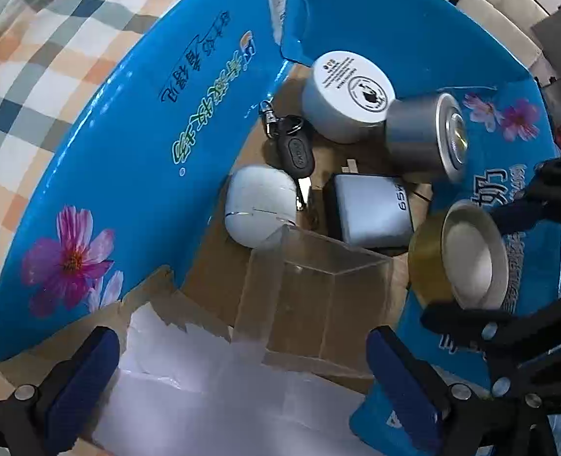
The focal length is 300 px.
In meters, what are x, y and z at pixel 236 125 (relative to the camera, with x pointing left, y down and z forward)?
(0.028, -0.068, 0.190)

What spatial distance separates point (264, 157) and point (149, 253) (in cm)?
10.7

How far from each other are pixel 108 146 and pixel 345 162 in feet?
0.56

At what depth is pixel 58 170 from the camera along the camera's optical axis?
0.256ft

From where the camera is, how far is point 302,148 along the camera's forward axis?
8.08 inches

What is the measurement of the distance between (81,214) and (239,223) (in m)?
0.09

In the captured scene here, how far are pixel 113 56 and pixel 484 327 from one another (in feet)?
1.09

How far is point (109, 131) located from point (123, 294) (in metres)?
0.08

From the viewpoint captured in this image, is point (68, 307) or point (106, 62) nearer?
point (68, 307)

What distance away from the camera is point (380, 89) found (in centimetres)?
19.7

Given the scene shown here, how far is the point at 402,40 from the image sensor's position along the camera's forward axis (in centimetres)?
20.1

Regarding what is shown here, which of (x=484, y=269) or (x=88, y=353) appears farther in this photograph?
(x=484, y=269)

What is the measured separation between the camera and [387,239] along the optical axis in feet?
0.61

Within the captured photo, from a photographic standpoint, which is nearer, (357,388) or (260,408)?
(260,408)

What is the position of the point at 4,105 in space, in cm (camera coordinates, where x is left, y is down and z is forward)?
(24.0, -11.6, 16.6)

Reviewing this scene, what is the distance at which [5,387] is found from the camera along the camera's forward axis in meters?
0.12

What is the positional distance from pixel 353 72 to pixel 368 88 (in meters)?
0.02

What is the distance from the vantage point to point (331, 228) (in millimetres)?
196

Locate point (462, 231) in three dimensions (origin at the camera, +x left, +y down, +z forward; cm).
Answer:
(-11.5, 0.1, 16.4)

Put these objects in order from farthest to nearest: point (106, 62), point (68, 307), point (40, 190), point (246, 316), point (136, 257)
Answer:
point (106, 62), point (246, 316), point (136, 257), point (68, 307), point (40, 190)

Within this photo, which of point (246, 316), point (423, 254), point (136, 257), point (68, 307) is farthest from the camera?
point (246, 316)

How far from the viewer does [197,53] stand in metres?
0.13

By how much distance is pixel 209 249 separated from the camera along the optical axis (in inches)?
7.27
